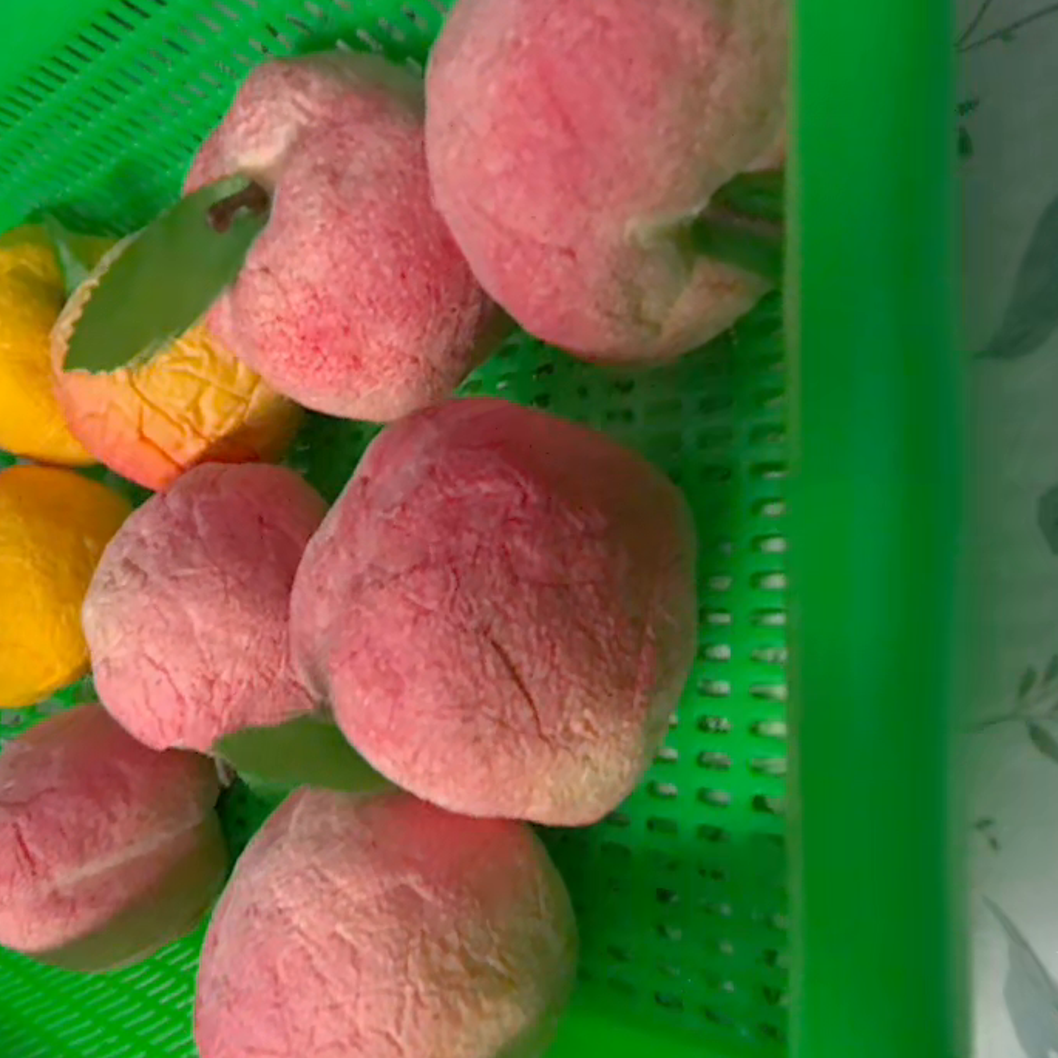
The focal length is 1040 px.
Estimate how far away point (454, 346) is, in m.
0.197
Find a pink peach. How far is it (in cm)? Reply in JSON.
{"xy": [383, 966], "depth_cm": 16.2}
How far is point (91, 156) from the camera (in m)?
0.278
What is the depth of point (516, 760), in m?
0.156
